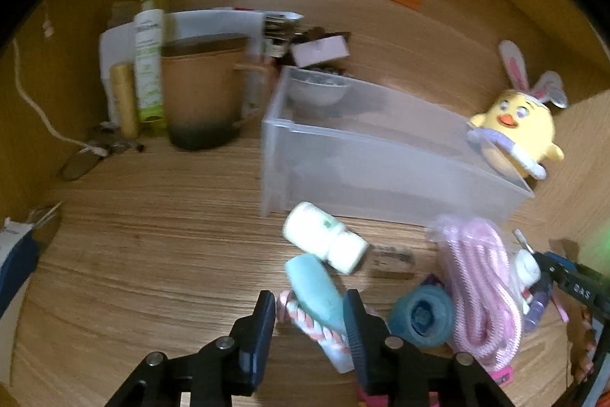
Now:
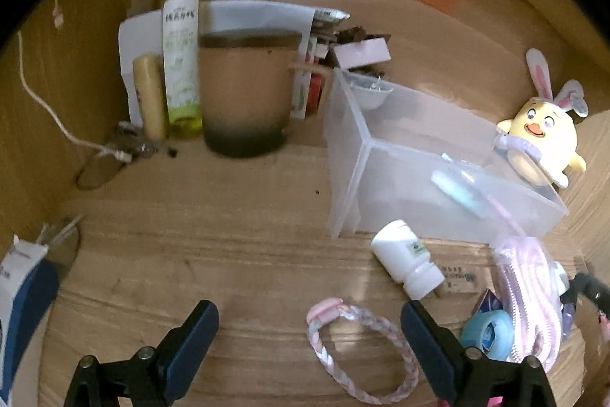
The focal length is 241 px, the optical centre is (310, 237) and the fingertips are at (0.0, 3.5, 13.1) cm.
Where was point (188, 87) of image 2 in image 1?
[154, 90]
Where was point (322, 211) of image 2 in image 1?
[254, 194]
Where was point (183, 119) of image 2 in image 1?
[152, 118]
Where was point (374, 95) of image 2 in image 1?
[329, 90]
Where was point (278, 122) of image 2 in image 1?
[228, 118]
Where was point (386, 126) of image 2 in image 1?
[344, 119]
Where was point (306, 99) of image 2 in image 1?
[263, 97]
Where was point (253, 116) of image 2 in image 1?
[204, 113]
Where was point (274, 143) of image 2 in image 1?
[227, 137]
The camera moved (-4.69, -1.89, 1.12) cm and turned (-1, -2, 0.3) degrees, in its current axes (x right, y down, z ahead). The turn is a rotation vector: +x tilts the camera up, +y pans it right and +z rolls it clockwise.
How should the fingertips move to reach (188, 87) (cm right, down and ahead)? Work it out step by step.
Match in image 1: (154, 90)
Lens distortion: too large to triangulate
Depth: about 17.9 cm
Right of the camera: about -11.9 cm
Down from the camera: about -14.7 cm
From the fingertips = (right, down, depth) - fingertips = (-11.9, -14.7, 17.9) - (0.0, 3.5, 13.1) = (-11.9, -18.2, 4.8) cm
Between the fingers? no
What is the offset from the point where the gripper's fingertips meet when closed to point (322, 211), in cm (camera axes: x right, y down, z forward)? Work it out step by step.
Match in image 1: (254, 194)
Lens distortion: small
With the camera's turn undone = (254, 194) rotated by (1, 2, -0.3) degrees = (262, 190)
Shift in x = 262 - 322 = -60 px
Pixels from centre = 262 - 310 = -48 px
Depth = (focal length * move right - pixels from centre * move ahead) / shift = (241 * (-4.69) - (-48) * 1.12) / (-60) = (-1130.29 - (-53.76)) / (-60) = -1076.53 / (-60) = 17.9 cm
Right of the camera = (x - centre x) * depth / focal length = (322 - 310) * 17.9 / 241 = 0.9 cm
Down from the camera = (y - centre y) * depth / focal length = (211 - 237) * 17.9 / 241 = -1.9 cm
From the fingertips = (right, down, depth) - fingertips = (0.9, -1.9, 17.9) - (0.0, 3.5, 13.1) = (0.9, -5.4, 4.8) cm
Between the fingers? no
